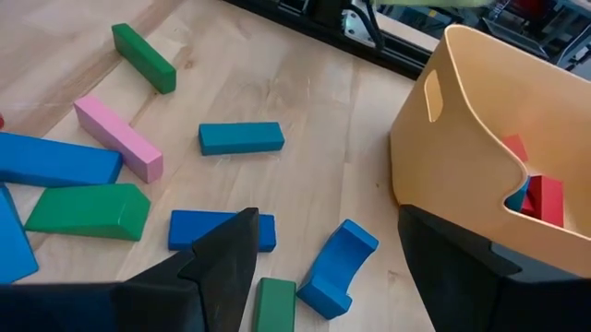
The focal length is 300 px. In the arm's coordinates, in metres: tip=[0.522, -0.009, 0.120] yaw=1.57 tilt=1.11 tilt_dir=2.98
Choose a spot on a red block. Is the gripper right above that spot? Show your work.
Red block: pixel (545, 190)
Spot straight below the gripper: (262, 302)
Gap right in the image ~ 0.270 m
Gap up in the image ~ 0.120 m
Image right, in the arm's axes = (cos(yaw), sin(yaw)) = (cos(1.57), sin(1.57)) = (0.001, 1.000)
Image up, in the arm's axes = (-sin(yaw), cos(yaw)) = (-1.000, 0.001)
Move = gap right * image right + gap up * image up = 0.270 * (0.001, 1.000) + 0.120 * (-1.000, 0.001) = (-0.120, 0.270) m
Target = tip + move = (0.522, -0.009) + (-0.120, 0.270) = (0.402, 0.261) m
Length of the move = sqrt((-0.120)**2 + 0.270**2) = 0.295 m
Lined up (within 0.02 m)? 0.295 >= 0.02, so no
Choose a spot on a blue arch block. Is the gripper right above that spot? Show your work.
Blue arch block: pixel (349, 245)
Spot straight below the gripper: (262, 302)
Gap right in the image ~ 0.059 m
Gap up in the image ~ 0.043 m
Image right, in the arm's axes = (cos(yaw), sin(yaw)) = (cos(1.57), sin(1.57)) = (0.001, 1.000)
Image up, in the arm's axes = (-sin(yaw), cos(yaw)) = (-1.000, 0.001)
Move = gap right * image right + gap up * image up = 0.059 * (0.001, 1.000) + 0.043 * (-1.000, 0.001) = (-0.043, 0.059) m
Target = tip + move = (0.522, -0.009) + (-0.043, 0.059) = (0.479, 0.050) m
Length of the move = sqrt((-0.043)**2 + 0.059**2) = 0.073 m
Lined up (within 0.02 m)? 0.073 >= 0.02, so no
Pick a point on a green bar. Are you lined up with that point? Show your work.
Green bar: pixel (132, 46)
Spot straight below the gripper: (262, 302)
Gap right in the image ~ -0.140 m
Gap up in the image ~ 0.197 m
Image right, in the arm's axes = (cos(yaw), sin(yaw)) = (cos(1.57), sin(1.57)) = (0.001, 1.000)
Image up, in the arm's axes = (-sin(yaw), cos(yaw)) = (-1.000, 0.001)
Move = gap right * image right + gap up * image up = -0.140 * (0.001, 1.000) + 0.197 * (-1.000, 0.001) = (-0.197, -0.140) m
Target = tip + move = (0.522, -0.009) + (-0.197, -0.140) = (0.325, -0.149) m
Length of the move = sqrt((-0.197)**2 + (-0.140)**2) = 0.242 m
Lined up (within 0.02 m)? 0.242 >= 0.02, so no
